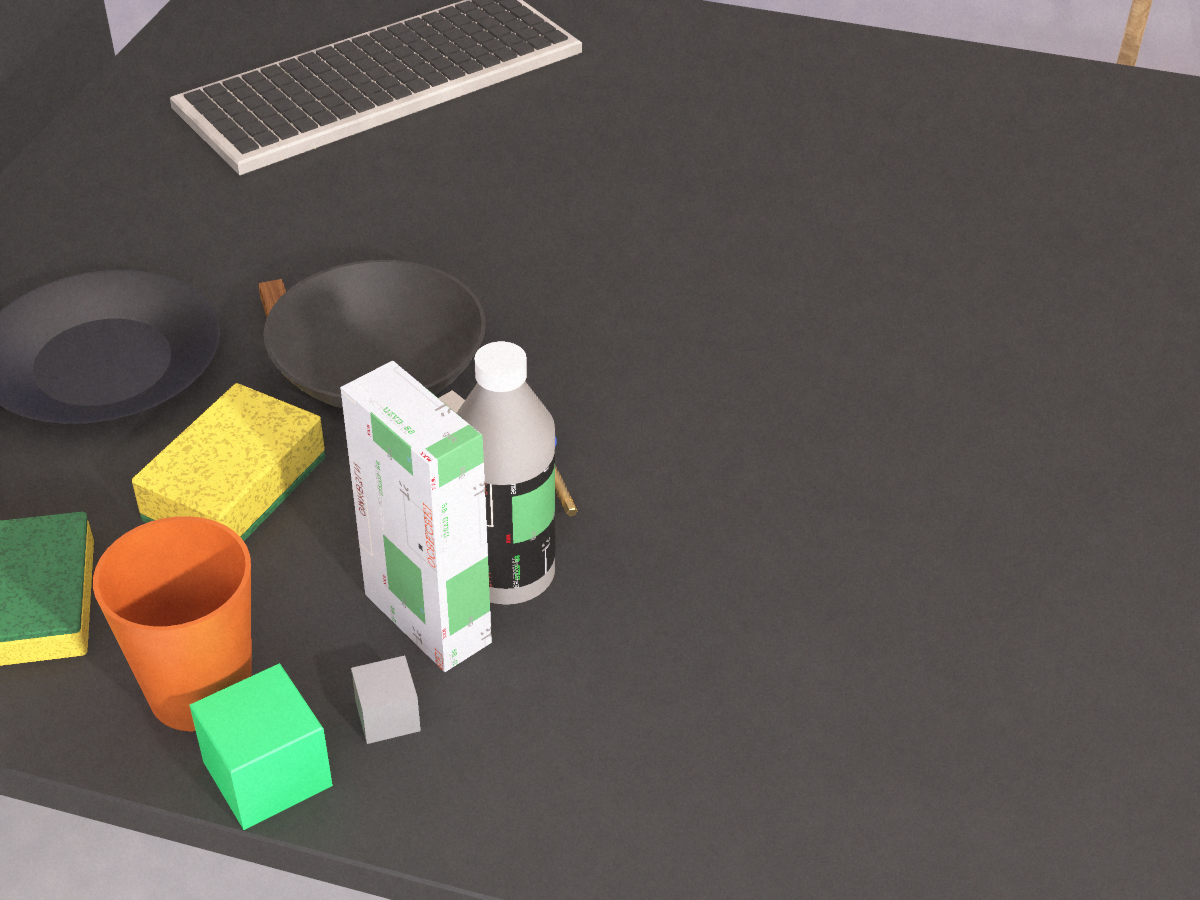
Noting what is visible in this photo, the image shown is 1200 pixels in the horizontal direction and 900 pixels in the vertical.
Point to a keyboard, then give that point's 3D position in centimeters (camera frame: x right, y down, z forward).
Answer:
(370, 80), at (-20.6, -33.2, 149.8)

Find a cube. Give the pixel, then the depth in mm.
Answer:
(386,699), 969 mm

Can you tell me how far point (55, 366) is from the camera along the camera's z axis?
48.17 inches

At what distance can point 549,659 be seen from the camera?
3.394ft

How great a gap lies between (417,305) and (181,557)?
0.340m

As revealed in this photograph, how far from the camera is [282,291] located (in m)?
1.276

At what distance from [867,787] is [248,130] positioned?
806 mm

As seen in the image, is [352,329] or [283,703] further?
[352,329]

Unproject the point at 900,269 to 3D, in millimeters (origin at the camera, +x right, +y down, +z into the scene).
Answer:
(241, -145, 1333)

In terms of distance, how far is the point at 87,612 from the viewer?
104.6 centimetres

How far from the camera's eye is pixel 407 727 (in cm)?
98.7

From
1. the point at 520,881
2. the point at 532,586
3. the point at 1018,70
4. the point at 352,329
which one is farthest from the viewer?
the point at 1018,70

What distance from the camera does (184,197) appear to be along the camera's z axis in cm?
138.9

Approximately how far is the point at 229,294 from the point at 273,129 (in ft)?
0.688

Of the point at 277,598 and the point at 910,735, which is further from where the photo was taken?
the point at 277,598

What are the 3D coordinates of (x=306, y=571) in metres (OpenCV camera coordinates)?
(-0.191, 0.079, 1.085)

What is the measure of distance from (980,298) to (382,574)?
21.66 inches

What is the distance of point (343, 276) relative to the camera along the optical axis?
4.105 ft

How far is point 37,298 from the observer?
125.8 centimetres
